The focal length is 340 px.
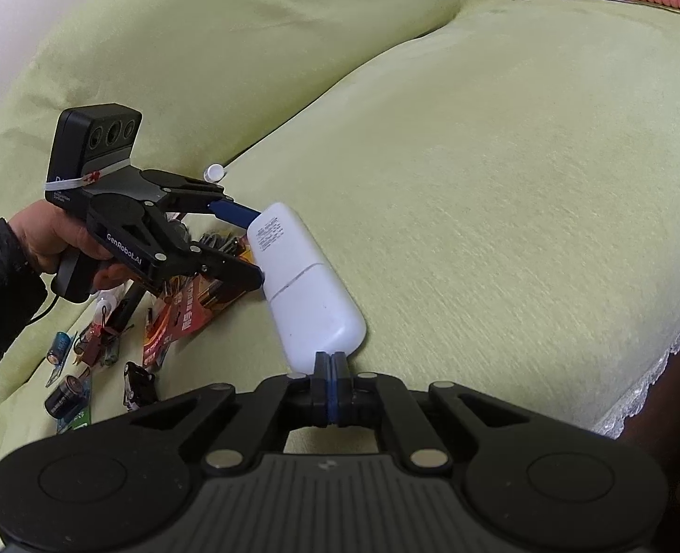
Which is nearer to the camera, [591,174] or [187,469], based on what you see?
[187,469]

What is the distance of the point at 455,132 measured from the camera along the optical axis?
25.2 cm

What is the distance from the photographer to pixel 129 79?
1.464ft

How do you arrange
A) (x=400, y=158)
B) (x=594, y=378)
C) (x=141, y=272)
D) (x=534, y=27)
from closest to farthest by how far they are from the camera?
(x=594, y=378)
(x=141, y=272)
(x=400, y=158)
(x=534, y=27)

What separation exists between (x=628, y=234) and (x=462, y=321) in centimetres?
9.7

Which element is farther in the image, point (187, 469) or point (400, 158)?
point (400, 158)

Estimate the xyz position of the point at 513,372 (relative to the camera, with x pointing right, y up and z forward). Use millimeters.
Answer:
(70, -38, 127)

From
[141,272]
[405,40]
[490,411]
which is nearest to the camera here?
[490,411]

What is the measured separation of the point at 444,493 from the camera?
5.0 cm

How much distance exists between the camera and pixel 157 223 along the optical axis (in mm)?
233

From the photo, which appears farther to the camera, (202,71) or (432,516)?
(202,71)

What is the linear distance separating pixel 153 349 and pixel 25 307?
0.500ft

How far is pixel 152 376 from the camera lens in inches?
11.75

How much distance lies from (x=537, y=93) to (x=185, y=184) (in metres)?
0.331

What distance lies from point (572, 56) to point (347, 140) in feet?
0.862

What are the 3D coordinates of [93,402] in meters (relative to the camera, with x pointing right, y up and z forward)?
(-0.280, -0.143, 0.312)

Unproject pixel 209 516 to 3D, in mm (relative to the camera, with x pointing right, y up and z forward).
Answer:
(-20, -37, 43)

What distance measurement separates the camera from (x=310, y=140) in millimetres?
407

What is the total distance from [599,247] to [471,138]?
13.8 centimetres

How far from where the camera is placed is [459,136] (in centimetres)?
24.6

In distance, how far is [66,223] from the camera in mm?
229

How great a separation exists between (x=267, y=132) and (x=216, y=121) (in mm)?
92

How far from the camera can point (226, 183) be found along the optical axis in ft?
1.602
